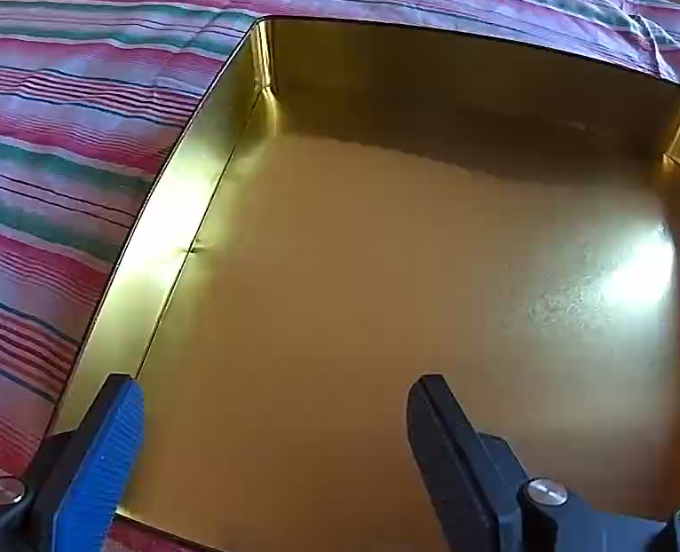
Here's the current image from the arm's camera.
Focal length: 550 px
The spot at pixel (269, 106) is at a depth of 319 mm.
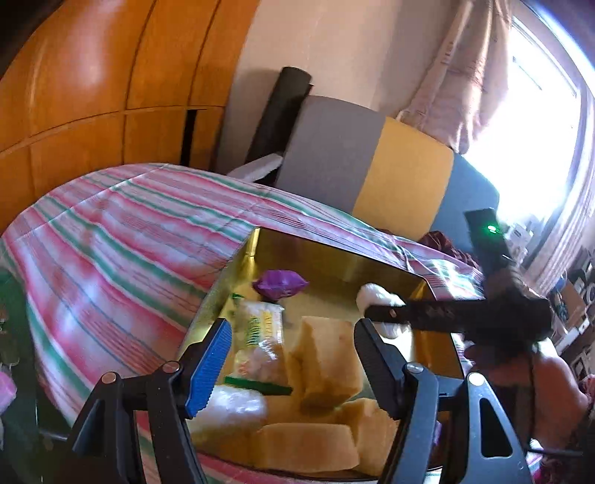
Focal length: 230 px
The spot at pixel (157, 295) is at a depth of 236 mm.
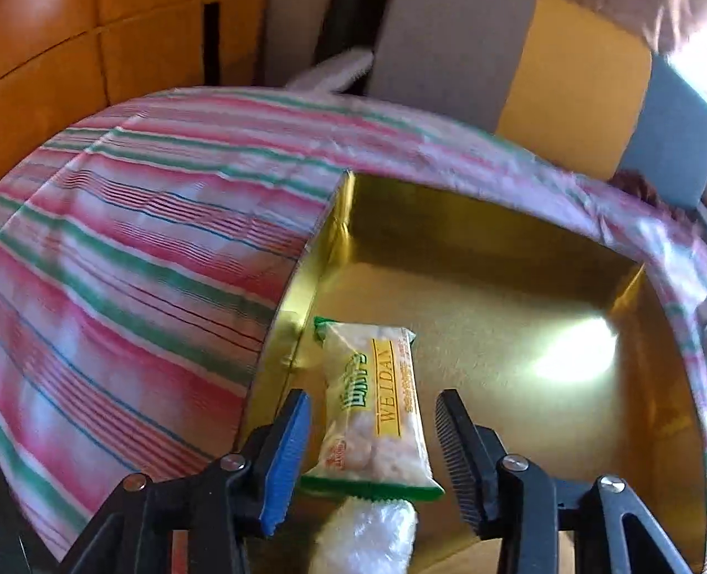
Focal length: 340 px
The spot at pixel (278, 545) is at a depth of 130 mm.
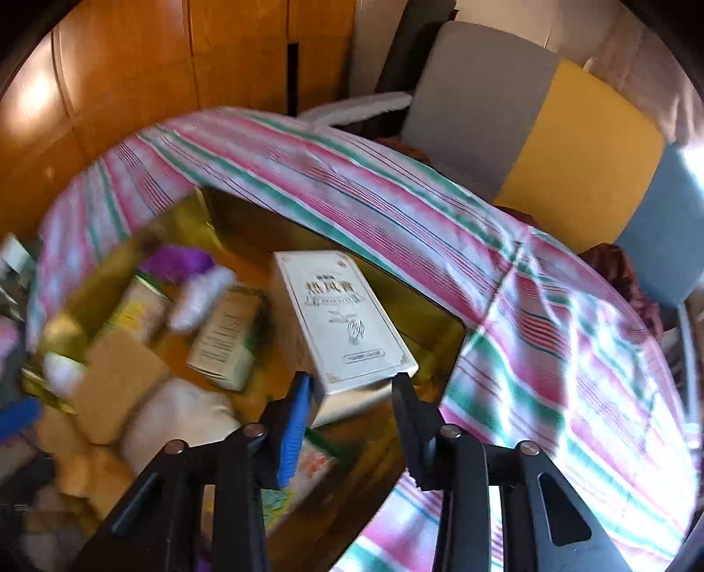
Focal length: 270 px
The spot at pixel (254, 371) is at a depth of 180 mm.
